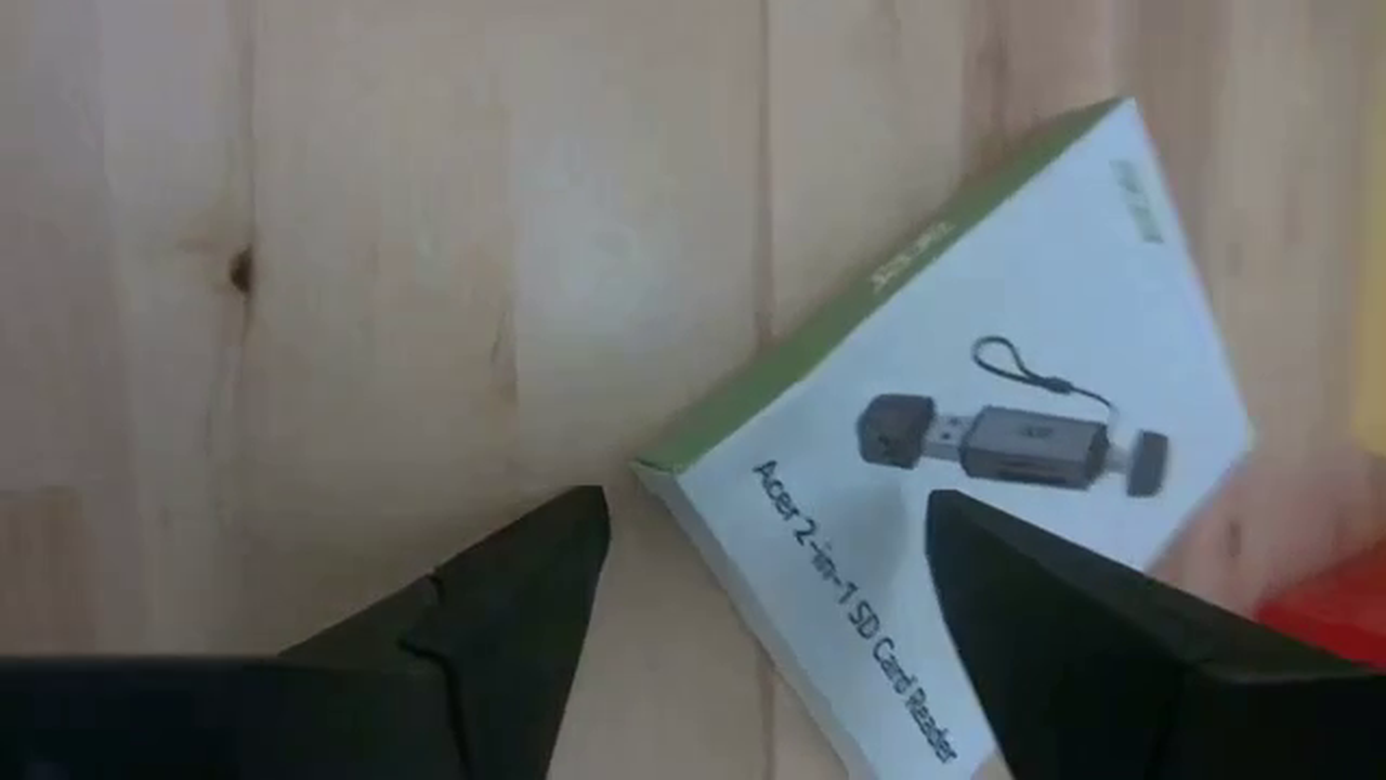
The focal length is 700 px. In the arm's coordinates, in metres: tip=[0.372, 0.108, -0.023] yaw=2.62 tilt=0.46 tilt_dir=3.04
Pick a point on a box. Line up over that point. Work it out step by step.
Box: pixel (1008, 375)
Spot straight below the gripper: (763, 512)
Offset right in the picture ~ 0.036 m
Offset up in the picture ~ 0.021 m
Picture right, in the arm's axes = (cos(yaw), sin(yaw)) = (cos(2.62), sin(2.62)) = (-0.867, 0.498)
Picture up, in the arm's axes = (-sin(yaw), cos(yaw)) = (-0.498, -0.867)
Move = offset right * picture right + offset up * picture up = 0.036 * (-0.867, 0.498) + 0.021 * (-0.498, -0.867) = (-0.042, 0.000) m
New position = tip + move = (0.372, 0.108) + (-0.042, 0.000) = (0.330, 0.108) m
Distance to move = sqrt((-0.042)**2 + 0.000**2) = 0.042 m
Lined up before moving (within 0.02 m)? 0.042 >= 0.02, so no
